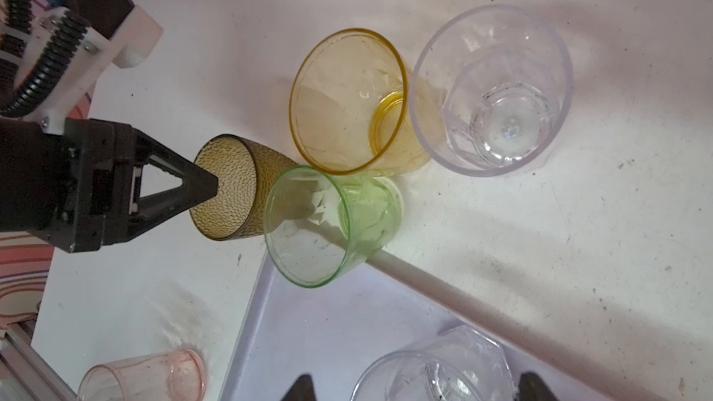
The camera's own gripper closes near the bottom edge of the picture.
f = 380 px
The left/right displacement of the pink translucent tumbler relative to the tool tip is 9.3 inches left.
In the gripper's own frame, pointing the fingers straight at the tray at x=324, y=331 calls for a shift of 3.0 inches left and 6.4 inches down.
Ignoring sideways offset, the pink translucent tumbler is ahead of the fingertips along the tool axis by 5.7 inches.
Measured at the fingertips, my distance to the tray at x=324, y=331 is 9.8 inches.
